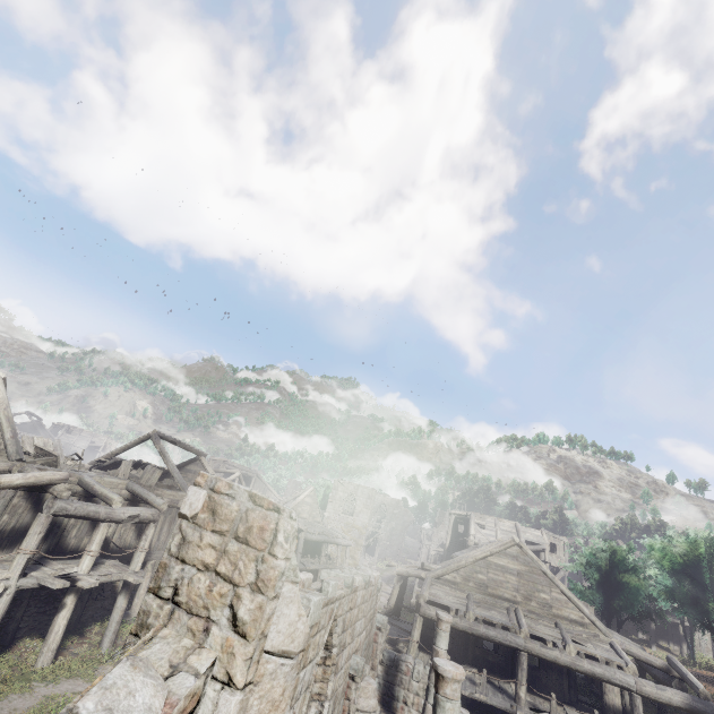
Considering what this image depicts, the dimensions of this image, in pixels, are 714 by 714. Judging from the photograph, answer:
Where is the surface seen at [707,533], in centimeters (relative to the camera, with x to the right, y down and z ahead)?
(2334, 1192, 2392)

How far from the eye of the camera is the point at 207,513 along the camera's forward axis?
12.8ft

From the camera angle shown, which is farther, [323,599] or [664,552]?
[664,552]

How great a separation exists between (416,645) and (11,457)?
18.3 meters

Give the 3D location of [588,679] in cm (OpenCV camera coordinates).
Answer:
(1265, 1774, 1952)

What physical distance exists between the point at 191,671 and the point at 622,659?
20252 millimetres

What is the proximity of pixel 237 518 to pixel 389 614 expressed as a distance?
2416 centimetres

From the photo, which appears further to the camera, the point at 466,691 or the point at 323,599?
the point at 466,691

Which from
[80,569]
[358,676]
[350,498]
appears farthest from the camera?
[350,498]

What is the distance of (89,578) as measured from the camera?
491 inches

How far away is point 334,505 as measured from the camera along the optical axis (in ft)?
163

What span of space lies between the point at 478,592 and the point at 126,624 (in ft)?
54.6

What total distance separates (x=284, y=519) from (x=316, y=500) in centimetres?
3507

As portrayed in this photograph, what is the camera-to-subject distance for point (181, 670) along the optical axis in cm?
310

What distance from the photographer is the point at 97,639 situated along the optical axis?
14284 millimetres

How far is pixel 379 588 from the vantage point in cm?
1270

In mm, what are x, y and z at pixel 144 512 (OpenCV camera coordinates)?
(-8851, 6561, 14997)

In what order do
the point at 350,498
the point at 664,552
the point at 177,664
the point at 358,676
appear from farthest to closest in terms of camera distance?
the point at 350,498 → the point at 664,552 → the point at 358,676 → the point at 177,664

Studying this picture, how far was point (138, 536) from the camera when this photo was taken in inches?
682

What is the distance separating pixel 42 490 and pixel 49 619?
5.05 meters

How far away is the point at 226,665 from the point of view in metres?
3.25

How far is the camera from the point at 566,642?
1546 centimetres

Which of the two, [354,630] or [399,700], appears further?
[399,700]
